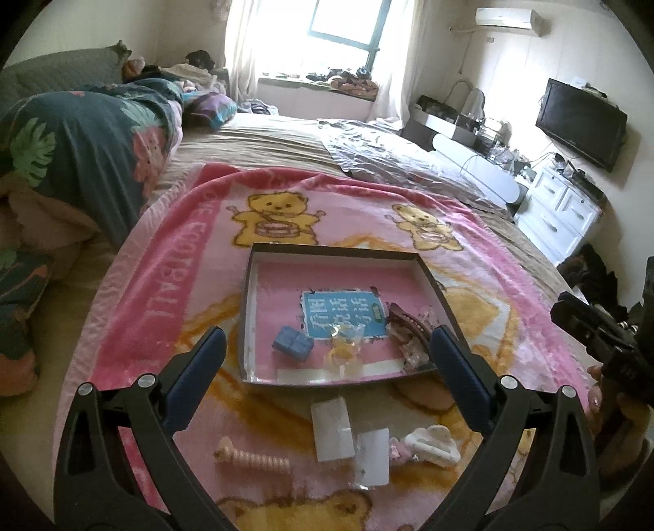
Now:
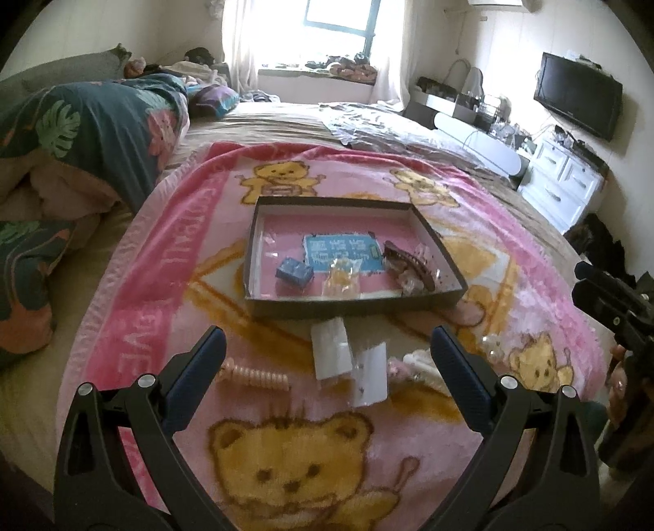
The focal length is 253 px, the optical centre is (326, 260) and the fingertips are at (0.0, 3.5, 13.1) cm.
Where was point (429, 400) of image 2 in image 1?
[426, 474]
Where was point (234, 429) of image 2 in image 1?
[237, 507]
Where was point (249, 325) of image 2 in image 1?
[246, 400]
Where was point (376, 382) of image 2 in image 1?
[378, 465]
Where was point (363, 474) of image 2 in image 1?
out of view
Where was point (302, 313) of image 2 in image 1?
[302, 392]
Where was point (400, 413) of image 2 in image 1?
[398, 489]
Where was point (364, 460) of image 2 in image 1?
[363, 530]
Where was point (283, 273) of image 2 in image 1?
[281, 345]
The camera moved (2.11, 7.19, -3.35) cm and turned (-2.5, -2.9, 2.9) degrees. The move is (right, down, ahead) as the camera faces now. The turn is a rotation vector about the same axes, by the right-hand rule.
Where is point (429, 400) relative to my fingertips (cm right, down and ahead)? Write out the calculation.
In image 1: (426, 474)
Lens distortion: too large to triangulate
Depth by eye: about 22.5 cm
Right of the camera: about 11.2 cm
Down from the camera: about 15.1 cm
From the fingertips = (right, down, depth) - fingertips = (11.2, 15.1, 22.5) - (0.0, 3.5, 13.1) = (11.2, 11.6, 9.4) cm
Would closing now pinch that exact spot? no
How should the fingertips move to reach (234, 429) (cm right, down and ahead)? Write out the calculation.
In image 1: (237, 507)
Lens distortion: too large to triangulate
Depth by eye: about 18.3 cm
Right of the camera: about -8.6 cm
Down from the camera: about 15.7 cm
From the fingertips = (right, down, depth) - fingertips = (-8.6, 15.7, 18.3) - (0.0, 3.5, 13.1) = (-8.6, 12.2, 5.2) cm
Would closing now pinch that exact spot? no
